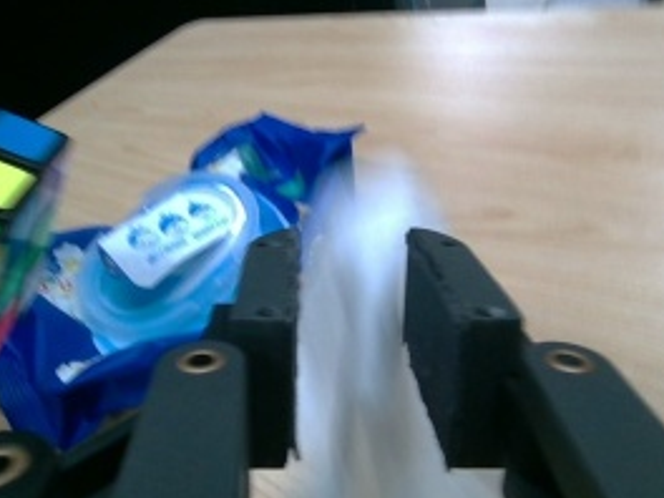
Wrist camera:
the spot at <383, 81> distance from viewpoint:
41 centimetres
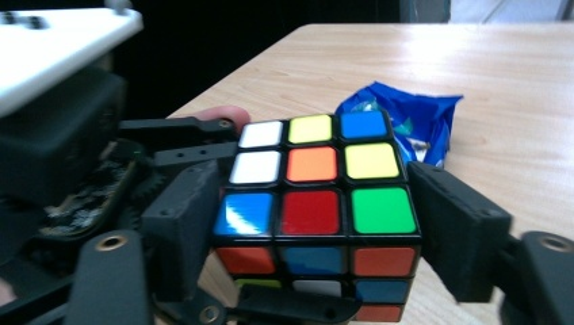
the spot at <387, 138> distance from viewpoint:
9 centimetres
